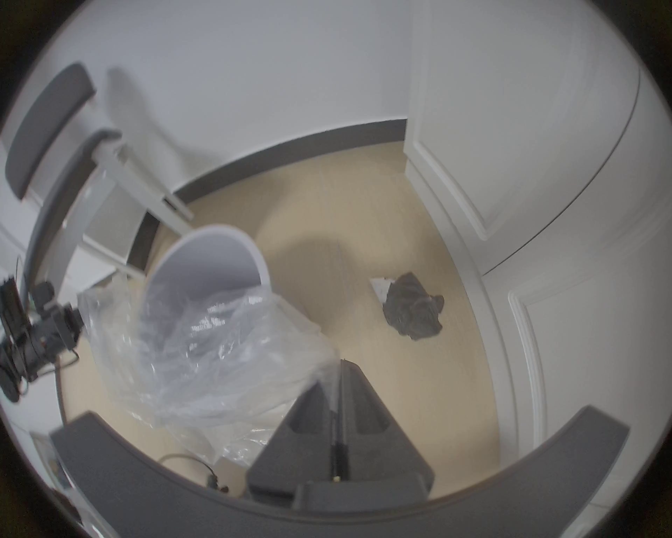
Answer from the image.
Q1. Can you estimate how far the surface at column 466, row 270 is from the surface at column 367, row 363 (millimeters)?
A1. 285 mm

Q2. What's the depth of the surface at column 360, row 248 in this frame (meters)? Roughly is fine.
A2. 0.44 m

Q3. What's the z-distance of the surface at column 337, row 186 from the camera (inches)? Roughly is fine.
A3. 21 in

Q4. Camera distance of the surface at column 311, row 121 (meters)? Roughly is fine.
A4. 0.49 m

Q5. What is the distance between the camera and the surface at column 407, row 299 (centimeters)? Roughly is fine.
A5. 24 cm

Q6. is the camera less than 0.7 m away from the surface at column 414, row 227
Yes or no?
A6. Yes

